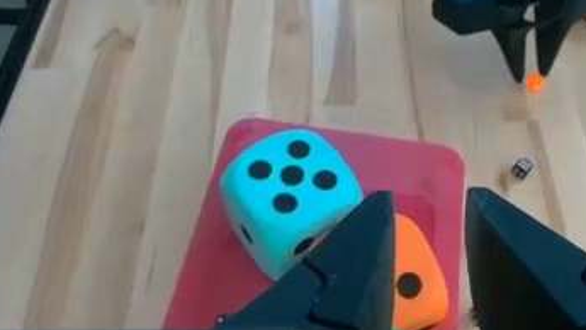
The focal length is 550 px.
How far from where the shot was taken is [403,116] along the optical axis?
20.47 inches

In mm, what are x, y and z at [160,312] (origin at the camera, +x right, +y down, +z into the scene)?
(-95, 108, 440)

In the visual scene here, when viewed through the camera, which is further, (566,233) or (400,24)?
(400,24)

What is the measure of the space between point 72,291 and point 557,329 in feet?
1.447

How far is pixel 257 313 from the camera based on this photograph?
65 millimetres

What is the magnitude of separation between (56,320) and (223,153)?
6.54 inches

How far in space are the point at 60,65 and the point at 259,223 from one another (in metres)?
0.301

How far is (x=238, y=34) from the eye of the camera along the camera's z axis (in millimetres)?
582

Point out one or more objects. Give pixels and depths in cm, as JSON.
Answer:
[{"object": "tiny orange die", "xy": [535, 84], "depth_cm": 52.5}]

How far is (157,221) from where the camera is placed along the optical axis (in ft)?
1.566

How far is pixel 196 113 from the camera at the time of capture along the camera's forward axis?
53.2 centimetres

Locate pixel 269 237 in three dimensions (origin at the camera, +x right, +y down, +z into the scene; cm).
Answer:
(-1.4, 4.8, 38.3)

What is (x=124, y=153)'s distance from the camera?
0.511 m

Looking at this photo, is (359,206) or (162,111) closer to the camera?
(359,206)

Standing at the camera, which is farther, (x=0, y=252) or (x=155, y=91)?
(x=155, y=91)

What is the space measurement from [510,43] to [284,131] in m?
0.228

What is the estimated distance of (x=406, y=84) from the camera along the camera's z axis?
541 millimetres

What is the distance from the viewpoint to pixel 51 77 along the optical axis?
1.835 ft
